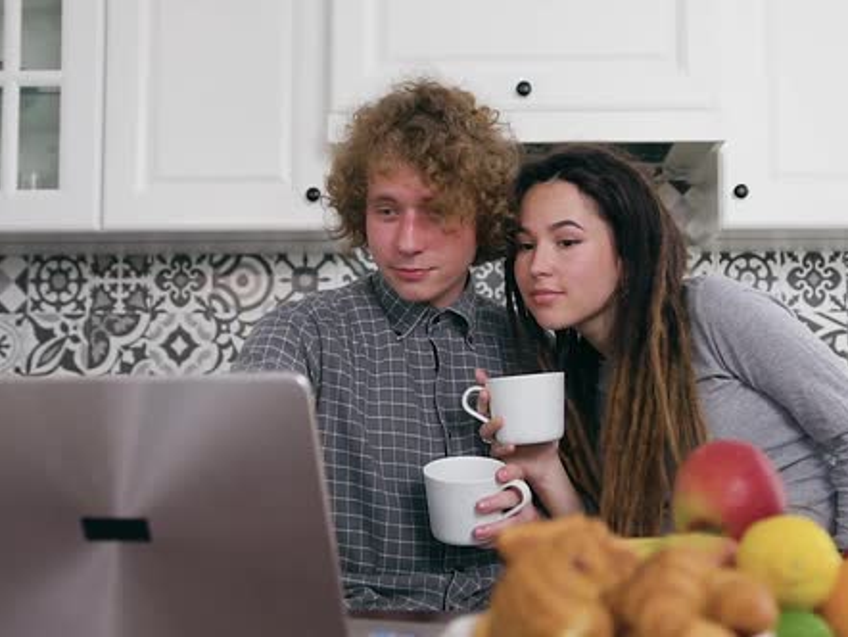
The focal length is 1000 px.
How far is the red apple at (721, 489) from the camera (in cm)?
47.7
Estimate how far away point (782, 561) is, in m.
0.43
